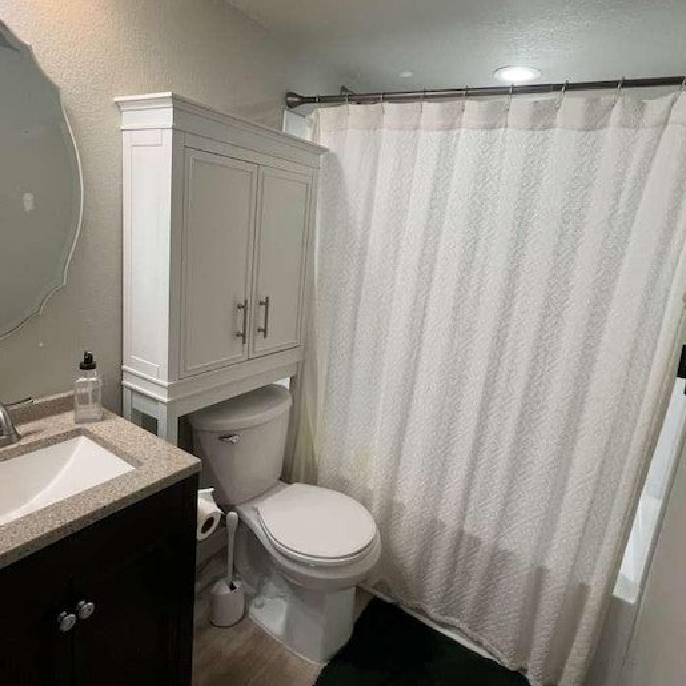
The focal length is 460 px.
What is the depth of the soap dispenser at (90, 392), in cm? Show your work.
Opposite edges: (85, 352), (89, 423)
Physical size ≈ 19.9 cm
Apparent size = sqrt((89 - 85)^2 + (423 - 352)^2) = 71 px
Depth = focal length * physical size / apparent size = 460 * 19.9 / 71 = 128.9 cm
